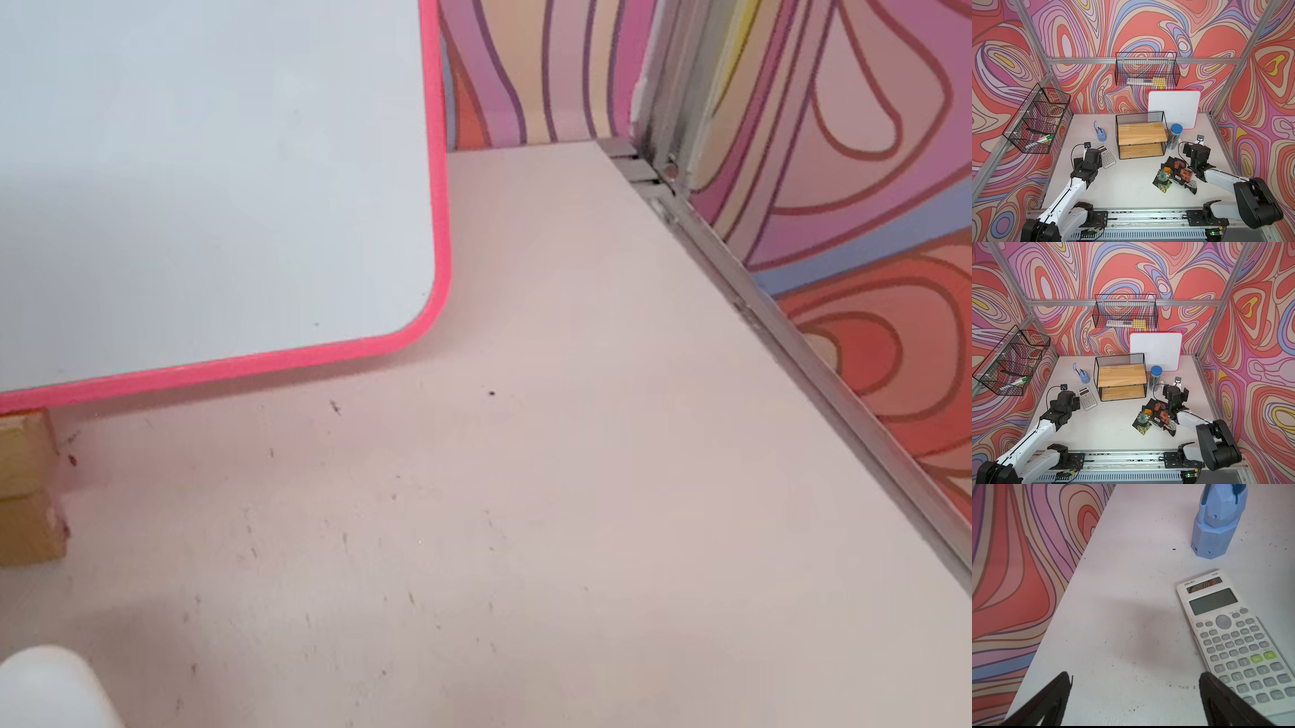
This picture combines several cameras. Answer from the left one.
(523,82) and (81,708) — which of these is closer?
(81,708)

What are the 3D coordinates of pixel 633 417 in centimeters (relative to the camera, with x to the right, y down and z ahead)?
(6.2, 2.3, 31.5)

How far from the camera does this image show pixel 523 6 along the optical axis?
1.509ft

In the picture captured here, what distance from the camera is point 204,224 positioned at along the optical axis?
0.228 m

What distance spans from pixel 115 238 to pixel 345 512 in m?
0.106

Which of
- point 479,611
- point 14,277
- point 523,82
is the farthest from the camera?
point 523,82

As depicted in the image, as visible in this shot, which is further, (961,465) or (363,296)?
(961,465)

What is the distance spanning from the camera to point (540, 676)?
0.225 metres

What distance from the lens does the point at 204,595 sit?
0.764 feet

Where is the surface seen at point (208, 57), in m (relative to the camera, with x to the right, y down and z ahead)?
(-0.076, -0.076, 0.220)

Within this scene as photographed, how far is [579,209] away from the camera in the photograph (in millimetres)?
439

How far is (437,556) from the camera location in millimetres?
253

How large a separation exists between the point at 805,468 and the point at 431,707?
18.4 cm

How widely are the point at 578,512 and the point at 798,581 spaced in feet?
0.274

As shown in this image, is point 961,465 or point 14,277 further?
point 961,465

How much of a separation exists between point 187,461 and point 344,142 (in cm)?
11.9

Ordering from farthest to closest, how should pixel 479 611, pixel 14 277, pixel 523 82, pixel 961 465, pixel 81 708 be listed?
pixel 523 82 → pixel 961 465 → pixel 479 611 → pixel 14 277 → pixel 81 708

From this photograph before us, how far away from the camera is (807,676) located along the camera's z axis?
23.6cm

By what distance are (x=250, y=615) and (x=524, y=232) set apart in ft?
0.817

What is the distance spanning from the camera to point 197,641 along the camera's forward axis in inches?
8.70

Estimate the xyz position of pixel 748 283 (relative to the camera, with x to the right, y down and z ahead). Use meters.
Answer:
(0.153, -0.041, 0.447)

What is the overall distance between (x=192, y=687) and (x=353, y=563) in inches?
2.38

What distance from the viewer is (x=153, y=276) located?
22.5 centimetres
